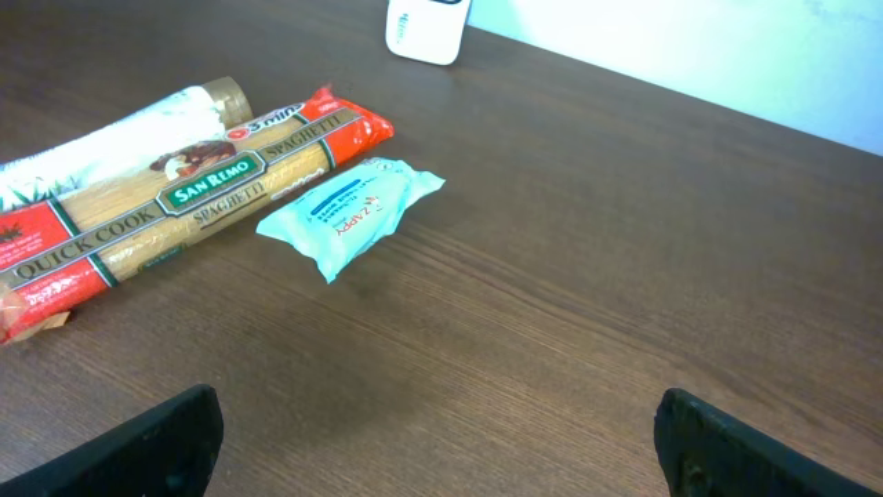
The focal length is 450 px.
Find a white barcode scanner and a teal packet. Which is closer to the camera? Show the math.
White barcode scanner: pixel (428, 25), depth ~ 52.2 cm
Teal packet: pixel (345, 214), depth ~ 32.5 cm
Comparison: 32.5 < 52.2
Closer: teal packet
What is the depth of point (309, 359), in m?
0.288
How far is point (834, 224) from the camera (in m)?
0.449
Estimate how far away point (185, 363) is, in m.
0.276
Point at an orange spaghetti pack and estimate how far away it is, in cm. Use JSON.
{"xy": [80, 240], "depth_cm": 28.6}
